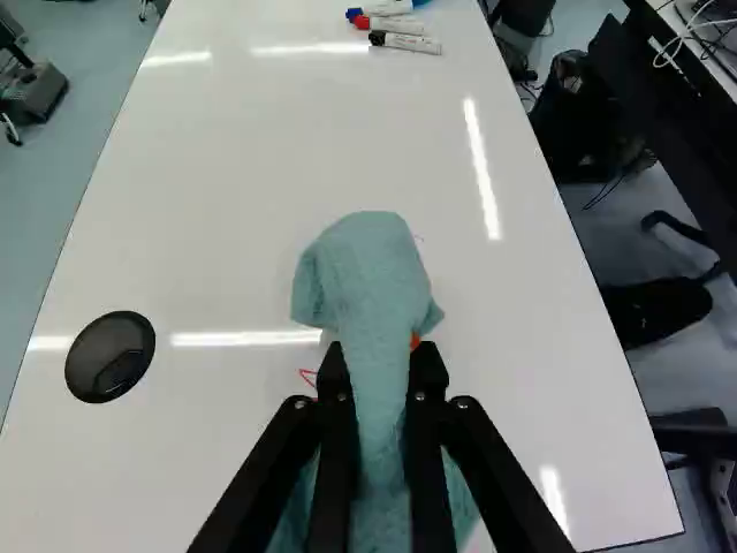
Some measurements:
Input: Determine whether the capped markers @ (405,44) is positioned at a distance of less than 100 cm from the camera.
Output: yes
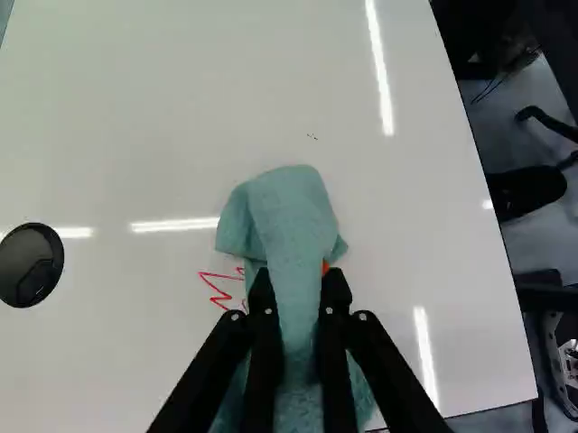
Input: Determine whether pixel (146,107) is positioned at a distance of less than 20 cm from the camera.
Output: no
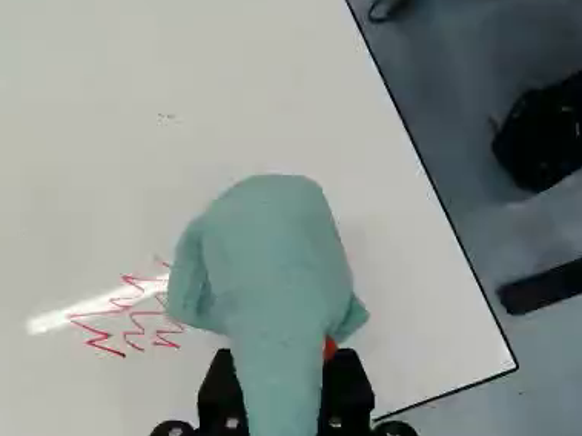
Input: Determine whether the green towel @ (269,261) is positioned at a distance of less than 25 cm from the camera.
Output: yes
